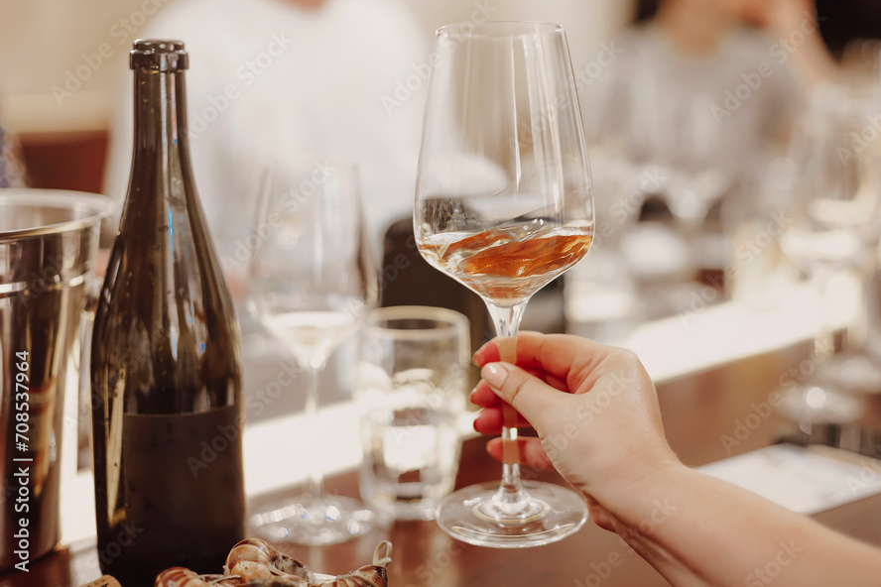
<question>If you measured the wine glass stem seen at (510, 415) with a tape, what would you get along its longest side? Round it.</question>
<answer>0.10m</answer>
<question>Measure the wine glass seen at (505, 224) for me, longest side. Round it.</question>
<answer>0.23m</answer>
<question>How long does the water glass seen at (411, 408) measure from end to end? Round it.</question>
<answer>0.11m</answer>
<question>I'm curious how long the blurred glassware seen at (311, 313) is. Round it.</question>
<answer>0.20m</answer>
